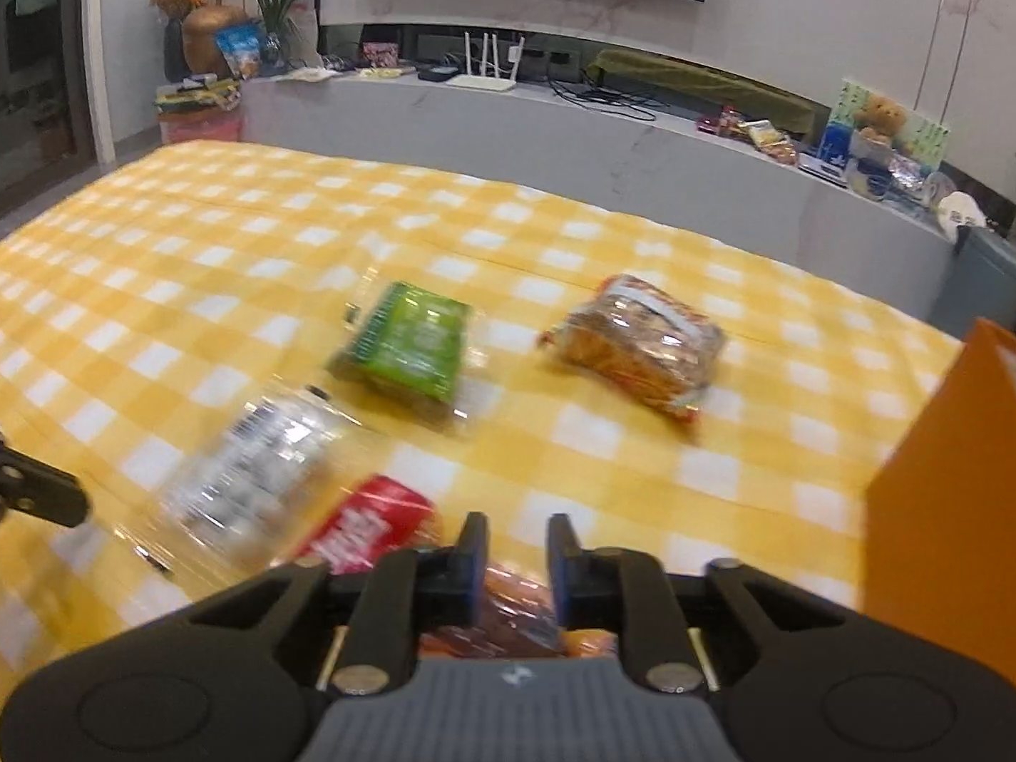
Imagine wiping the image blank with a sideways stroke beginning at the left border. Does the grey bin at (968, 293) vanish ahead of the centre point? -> no
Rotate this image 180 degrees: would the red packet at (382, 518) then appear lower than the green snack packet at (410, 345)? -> no
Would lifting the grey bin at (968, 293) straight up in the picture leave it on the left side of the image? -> no
